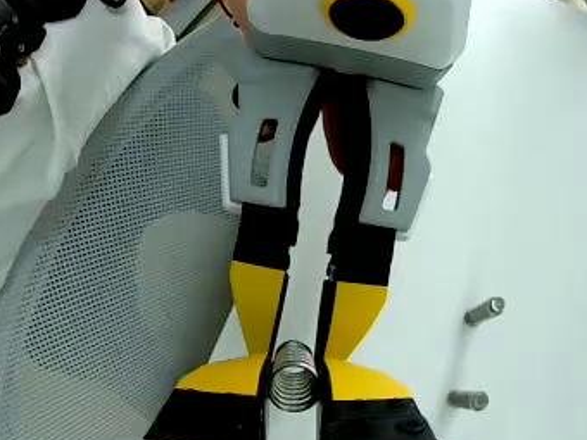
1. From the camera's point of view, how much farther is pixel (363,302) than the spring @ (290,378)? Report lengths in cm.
Roughly 2.4 centimetres.
